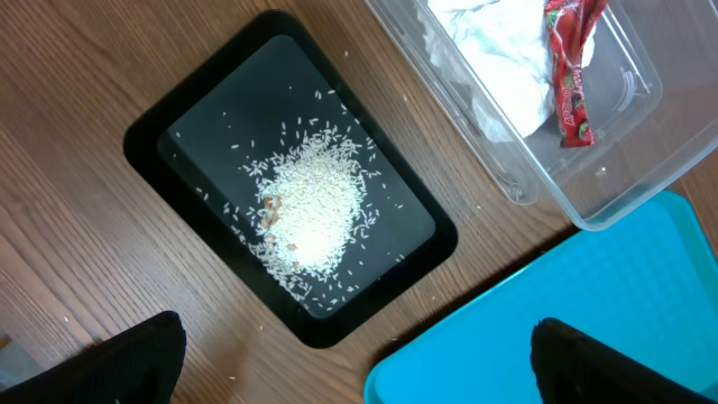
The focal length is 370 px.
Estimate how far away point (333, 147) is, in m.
0.358
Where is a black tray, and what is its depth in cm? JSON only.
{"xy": [245, 95], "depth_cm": 34.2}
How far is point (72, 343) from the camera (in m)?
0.381
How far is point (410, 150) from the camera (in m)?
0.365
